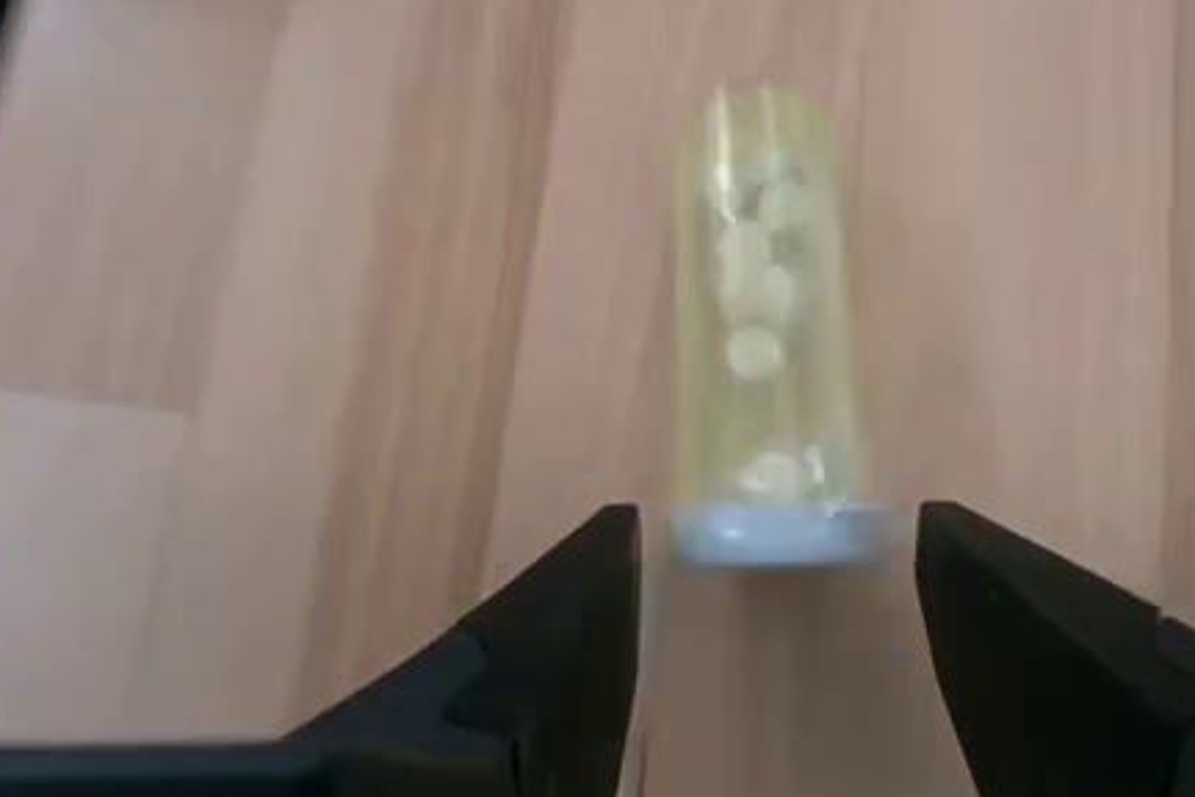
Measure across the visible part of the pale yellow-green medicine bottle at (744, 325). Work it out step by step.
Physical span ≈ 2.5 cm
Edge pixels: (676, 325), (847, 325)
Span in the image = 847 − 676 = 171 px
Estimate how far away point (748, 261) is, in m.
0.127
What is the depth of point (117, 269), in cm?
14.0
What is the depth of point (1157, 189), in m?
0.137
